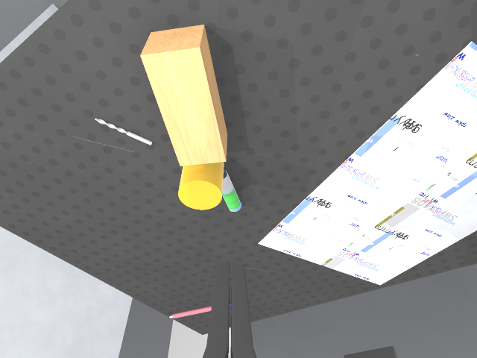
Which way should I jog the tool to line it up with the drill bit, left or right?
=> left
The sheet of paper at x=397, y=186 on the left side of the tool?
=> no
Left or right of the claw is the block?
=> left
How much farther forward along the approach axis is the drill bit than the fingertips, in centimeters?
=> 18.9 centimetres
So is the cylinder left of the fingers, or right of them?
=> left
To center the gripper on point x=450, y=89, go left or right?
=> right
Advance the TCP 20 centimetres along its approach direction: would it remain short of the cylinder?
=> no
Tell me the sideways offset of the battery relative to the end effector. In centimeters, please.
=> left: 0.5 centimetres
